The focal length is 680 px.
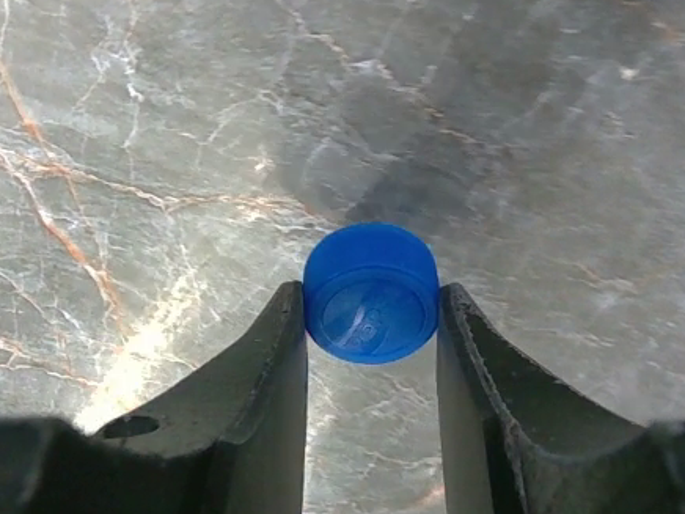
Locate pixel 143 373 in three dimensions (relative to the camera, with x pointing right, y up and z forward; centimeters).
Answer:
(-5.4, -3.2, 19.2)

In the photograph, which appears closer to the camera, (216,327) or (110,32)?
(110,32)

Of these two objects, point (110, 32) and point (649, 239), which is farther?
point (649, 239)

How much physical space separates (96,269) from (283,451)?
0.327 feet

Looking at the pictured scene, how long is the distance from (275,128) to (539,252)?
71 millimetres

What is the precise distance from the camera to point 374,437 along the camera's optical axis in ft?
0.67

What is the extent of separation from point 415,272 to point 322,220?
0.04 metres

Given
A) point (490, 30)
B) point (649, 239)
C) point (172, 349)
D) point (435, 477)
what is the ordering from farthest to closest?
point (435, 477)
point (172, 349)
point (649, 239)
point (490, 30)

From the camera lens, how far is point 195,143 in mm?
152

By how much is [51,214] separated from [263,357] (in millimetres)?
88

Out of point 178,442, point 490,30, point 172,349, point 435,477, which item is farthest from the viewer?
point 435,477

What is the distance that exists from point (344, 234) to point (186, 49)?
5.1cm

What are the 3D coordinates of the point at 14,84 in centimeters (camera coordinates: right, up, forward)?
(-6.9, 3.7, 14.6)

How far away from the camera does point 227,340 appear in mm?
184

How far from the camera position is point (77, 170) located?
0.16 m

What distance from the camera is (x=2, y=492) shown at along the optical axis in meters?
0.03

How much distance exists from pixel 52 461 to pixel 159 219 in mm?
133

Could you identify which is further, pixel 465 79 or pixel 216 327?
pixel 216 327

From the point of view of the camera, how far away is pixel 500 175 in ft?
0.51

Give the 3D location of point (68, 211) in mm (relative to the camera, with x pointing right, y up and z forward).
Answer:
(-64, 11, 164)

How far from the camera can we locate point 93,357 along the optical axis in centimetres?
19.0

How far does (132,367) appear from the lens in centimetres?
19.1

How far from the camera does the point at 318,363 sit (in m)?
0.19
